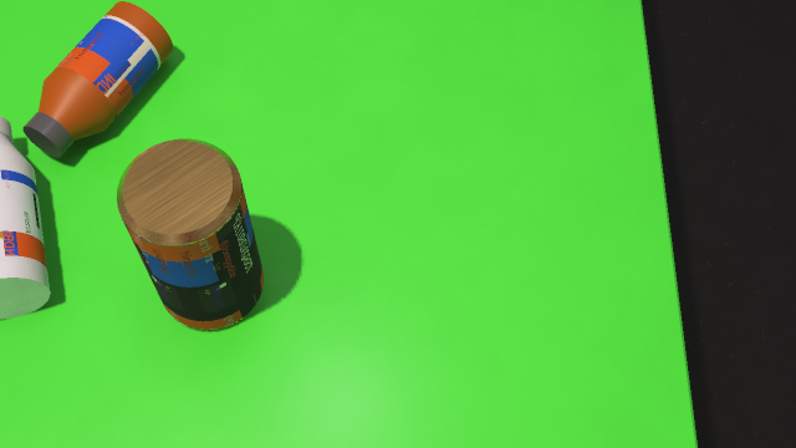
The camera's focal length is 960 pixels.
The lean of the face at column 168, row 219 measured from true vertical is 90°.
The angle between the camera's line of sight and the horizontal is 61°.
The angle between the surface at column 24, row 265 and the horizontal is 46°.
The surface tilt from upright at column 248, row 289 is 0°.
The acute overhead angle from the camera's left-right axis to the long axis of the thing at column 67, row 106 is 61°.
